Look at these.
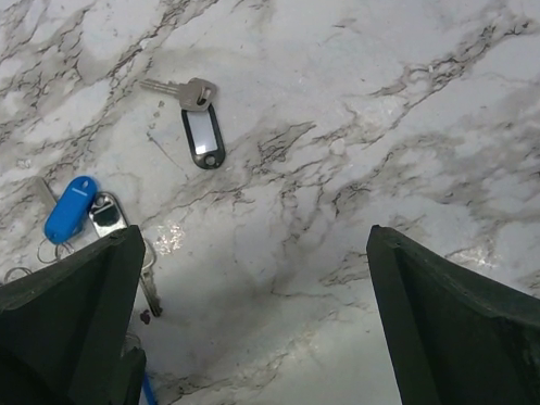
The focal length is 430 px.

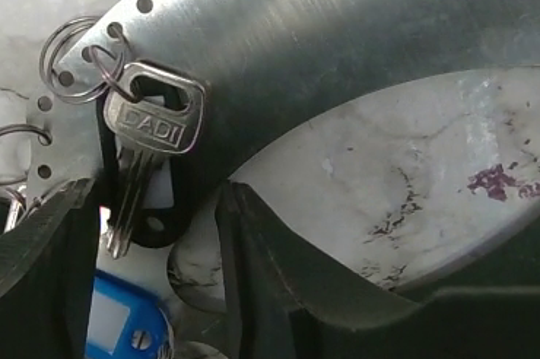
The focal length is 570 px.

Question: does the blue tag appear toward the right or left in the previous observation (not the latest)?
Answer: Left.

